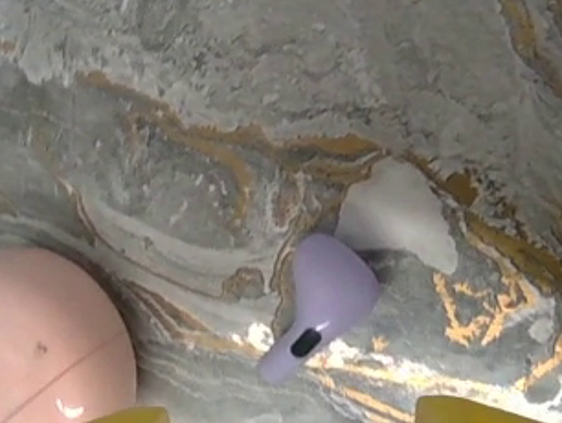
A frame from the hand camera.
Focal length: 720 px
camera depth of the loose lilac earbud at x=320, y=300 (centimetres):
11.8
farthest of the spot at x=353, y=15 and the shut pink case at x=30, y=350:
shut pink case at x=30, y=350
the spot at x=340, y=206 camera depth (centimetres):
12.6
